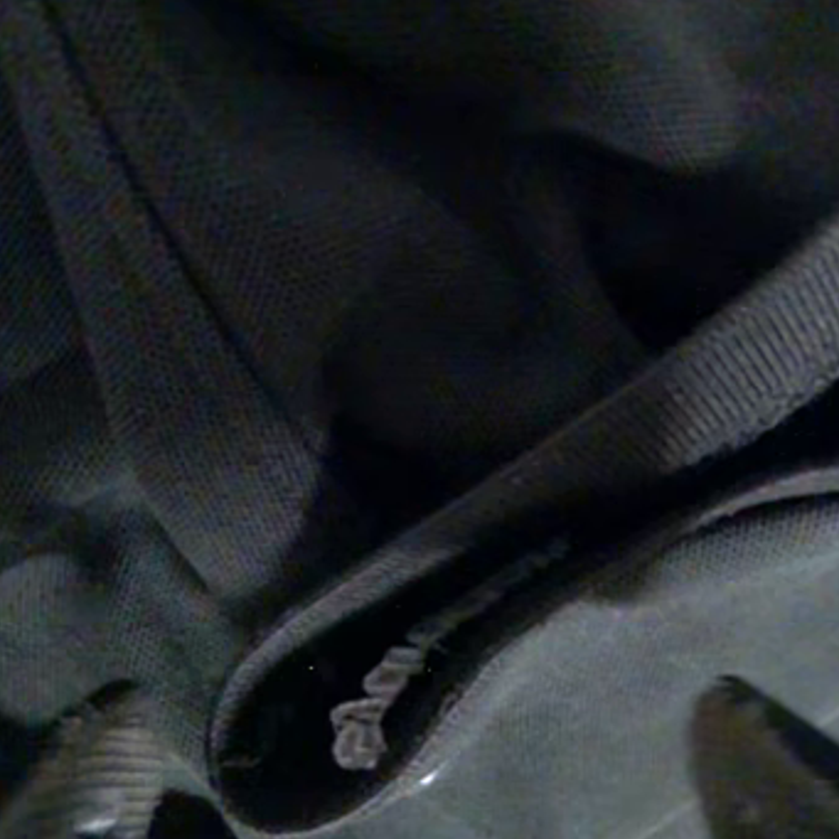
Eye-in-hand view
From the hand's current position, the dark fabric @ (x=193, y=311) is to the left.
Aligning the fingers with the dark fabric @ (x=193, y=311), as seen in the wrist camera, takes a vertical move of 4 centimeters up.
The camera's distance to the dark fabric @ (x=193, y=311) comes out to 10 centimeters.
